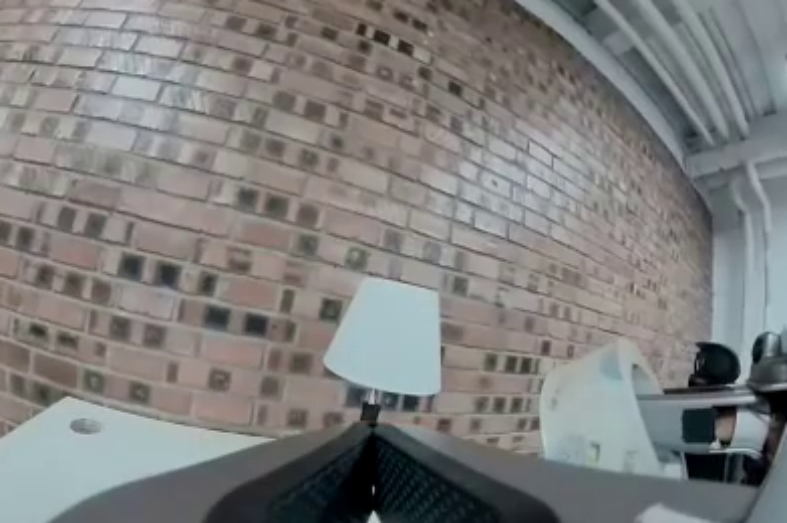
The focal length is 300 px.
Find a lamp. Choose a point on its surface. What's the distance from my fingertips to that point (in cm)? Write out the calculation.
Where the fingertips would meet: at (387, 413), depth ≈ 11.0 cm
Lamp: at (383, 349), depth ≈ 45.0 cm
Ahead = object depth − fingertip depth = 45.0 − 11.0 = 34.0 cm
Right of the fingertips ≈ 1.8 cm
Down from the fingertips ≈ 6.0 cm
Total distance = √(ahead² + right² + down²) = √(34.0² + 1.8² + 6.0²) = 34.6 cm
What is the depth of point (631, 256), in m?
1.047
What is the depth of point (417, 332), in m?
0.465
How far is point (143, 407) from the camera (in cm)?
48.3
